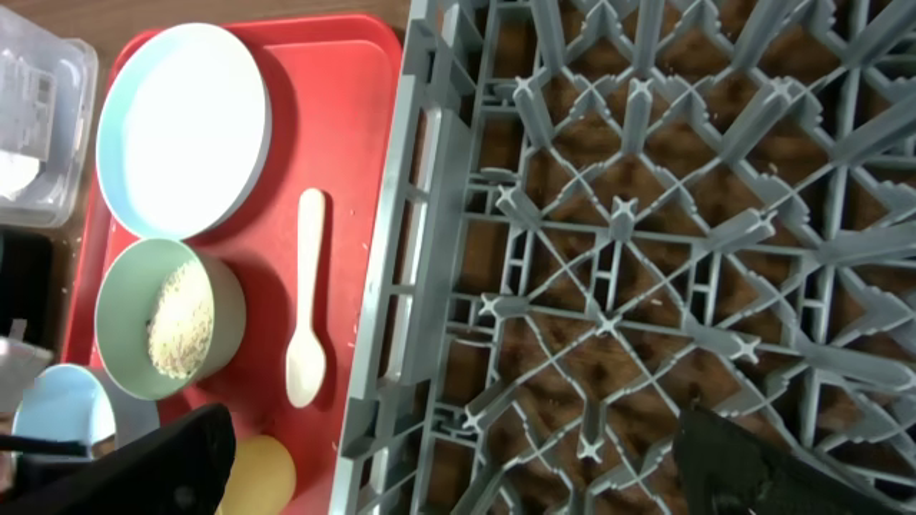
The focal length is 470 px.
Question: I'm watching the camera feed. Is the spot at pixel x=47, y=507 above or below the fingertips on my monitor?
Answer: below

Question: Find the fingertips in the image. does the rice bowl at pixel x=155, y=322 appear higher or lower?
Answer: higher

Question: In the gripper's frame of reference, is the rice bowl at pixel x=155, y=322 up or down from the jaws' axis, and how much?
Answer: 13.6 cm down

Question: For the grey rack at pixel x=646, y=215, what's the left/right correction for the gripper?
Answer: 11.2 cm to the right

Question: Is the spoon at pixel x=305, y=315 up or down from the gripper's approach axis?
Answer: down

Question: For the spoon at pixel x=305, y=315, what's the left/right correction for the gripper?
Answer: 11.0 cm to the left

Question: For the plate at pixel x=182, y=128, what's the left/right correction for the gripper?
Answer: 23.9 cm to the left

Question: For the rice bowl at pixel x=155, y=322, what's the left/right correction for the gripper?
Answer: 24.7 cm to the left

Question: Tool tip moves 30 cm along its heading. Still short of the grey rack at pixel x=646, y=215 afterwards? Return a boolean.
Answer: false

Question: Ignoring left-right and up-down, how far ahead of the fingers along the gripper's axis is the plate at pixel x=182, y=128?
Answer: 33.8 cm

